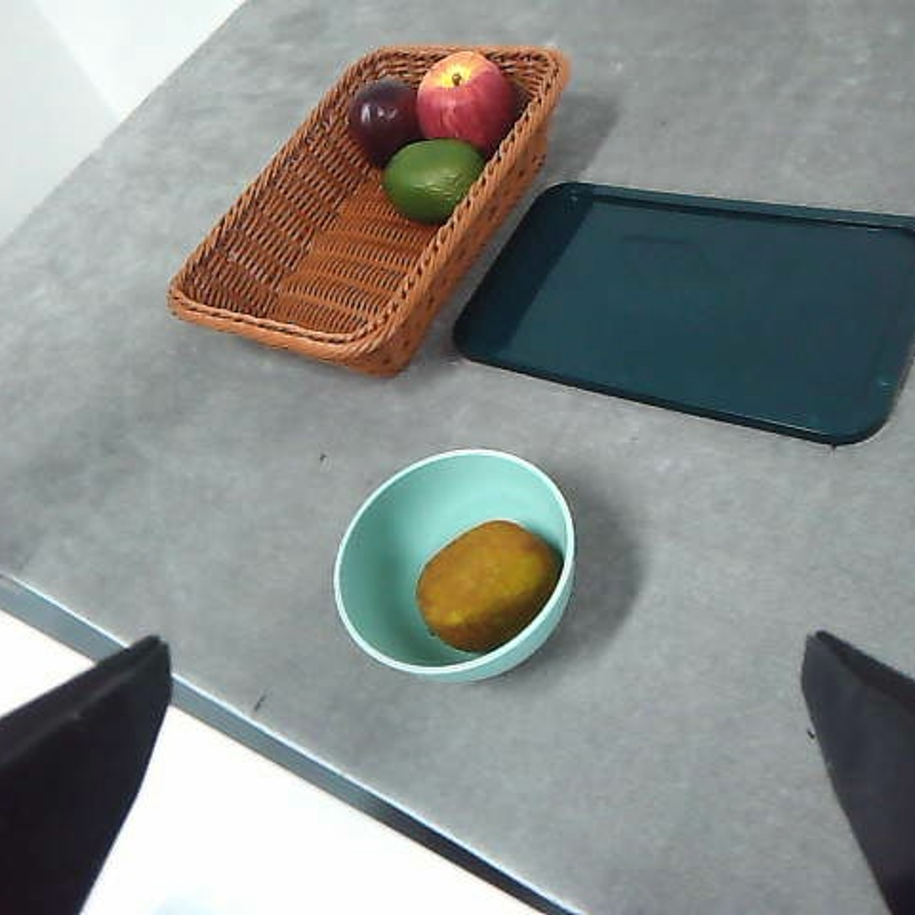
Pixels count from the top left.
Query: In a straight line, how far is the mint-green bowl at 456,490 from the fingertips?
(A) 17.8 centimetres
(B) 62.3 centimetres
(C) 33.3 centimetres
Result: C
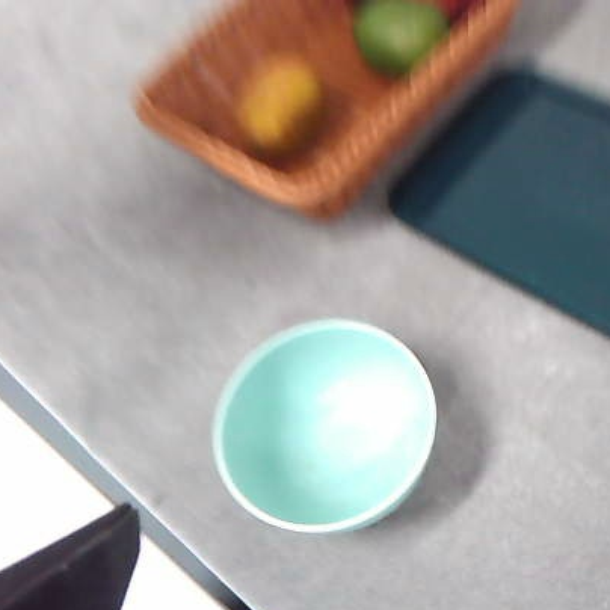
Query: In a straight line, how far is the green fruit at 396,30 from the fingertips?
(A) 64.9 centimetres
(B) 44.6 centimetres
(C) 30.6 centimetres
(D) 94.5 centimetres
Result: B
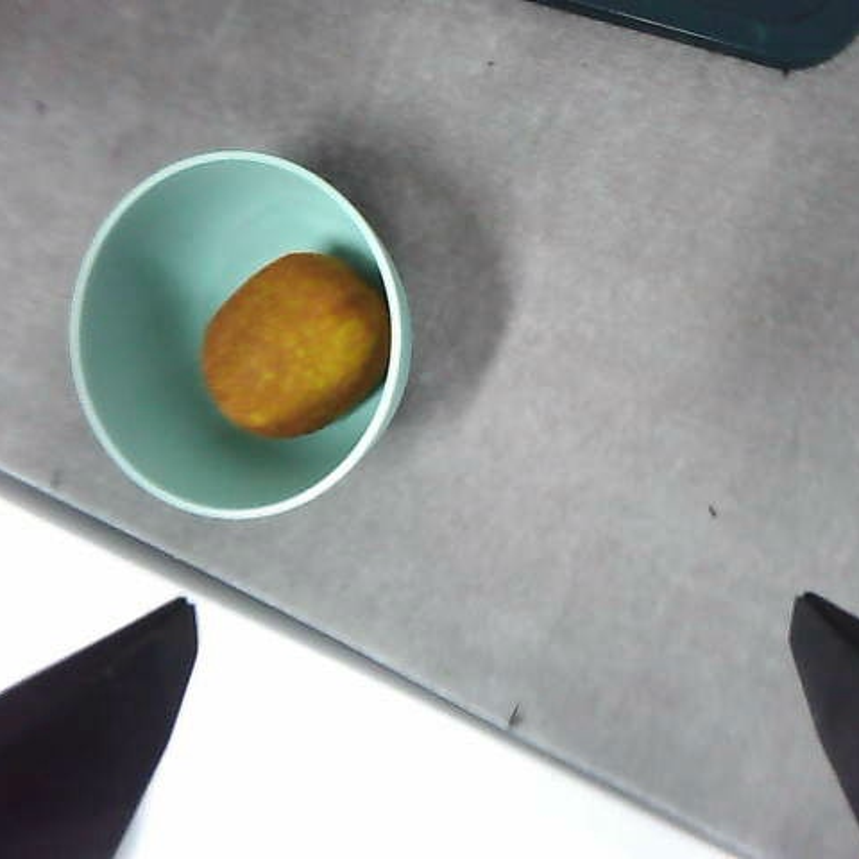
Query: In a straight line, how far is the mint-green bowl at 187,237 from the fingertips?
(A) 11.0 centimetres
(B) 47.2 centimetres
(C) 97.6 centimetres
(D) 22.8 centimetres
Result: D
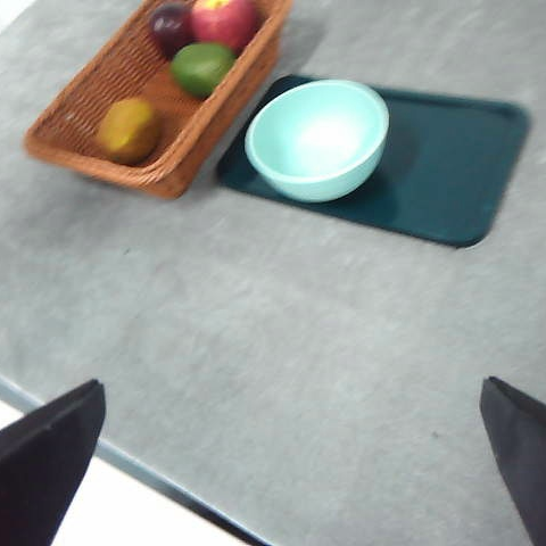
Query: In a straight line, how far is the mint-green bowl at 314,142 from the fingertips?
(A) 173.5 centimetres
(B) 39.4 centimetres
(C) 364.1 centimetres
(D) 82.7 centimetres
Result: B
